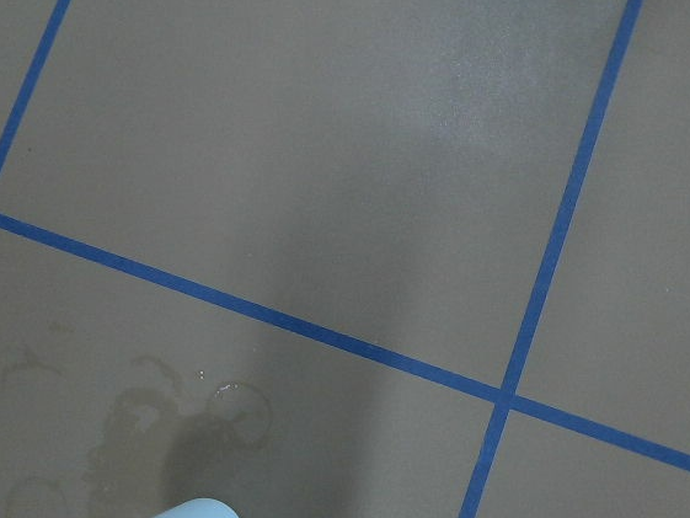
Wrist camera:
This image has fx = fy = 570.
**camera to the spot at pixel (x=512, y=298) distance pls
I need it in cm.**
38.0

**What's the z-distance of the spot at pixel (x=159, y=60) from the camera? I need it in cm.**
41.7

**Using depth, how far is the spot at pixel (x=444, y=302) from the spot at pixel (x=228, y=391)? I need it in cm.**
16.0

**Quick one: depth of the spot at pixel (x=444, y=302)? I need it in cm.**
38.3

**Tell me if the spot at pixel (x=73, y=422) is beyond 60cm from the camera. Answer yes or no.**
no

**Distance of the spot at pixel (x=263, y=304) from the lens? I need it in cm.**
39.3

